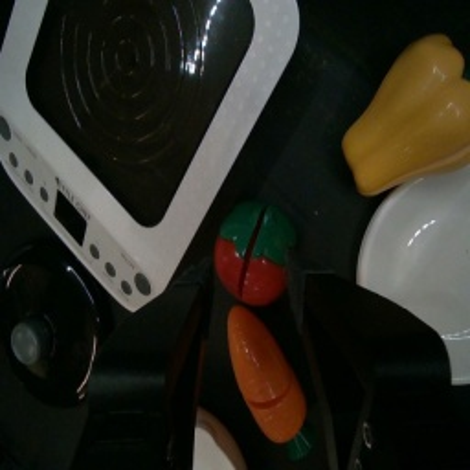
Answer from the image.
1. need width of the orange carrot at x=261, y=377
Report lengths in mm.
I'd estimate 31 mm.
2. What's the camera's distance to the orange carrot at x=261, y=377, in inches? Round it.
Approximately 7 in.
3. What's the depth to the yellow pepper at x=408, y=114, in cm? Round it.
That's 14 cm.
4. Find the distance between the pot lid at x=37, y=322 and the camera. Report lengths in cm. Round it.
23 cm.
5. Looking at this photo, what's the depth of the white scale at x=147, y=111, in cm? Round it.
Close to 18 cm.
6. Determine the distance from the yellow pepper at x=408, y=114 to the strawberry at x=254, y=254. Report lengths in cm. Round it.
Close to 9 cm.
